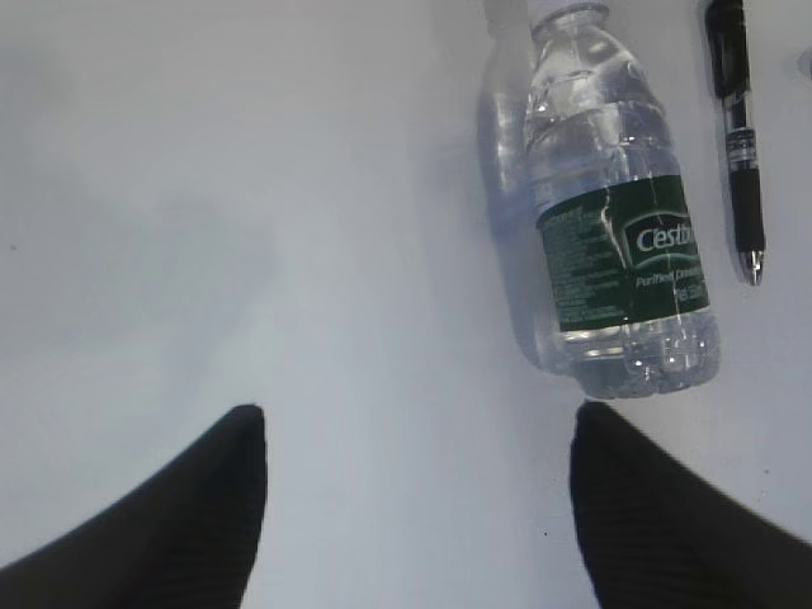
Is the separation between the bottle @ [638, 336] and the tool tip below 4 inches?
no
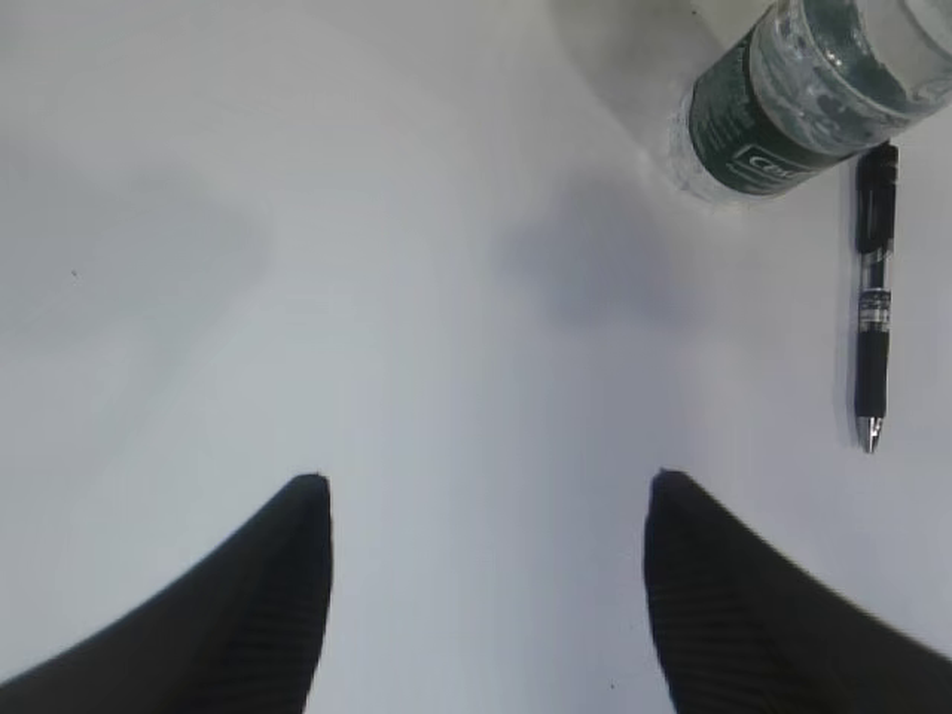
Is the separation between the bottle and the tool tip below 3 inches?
no
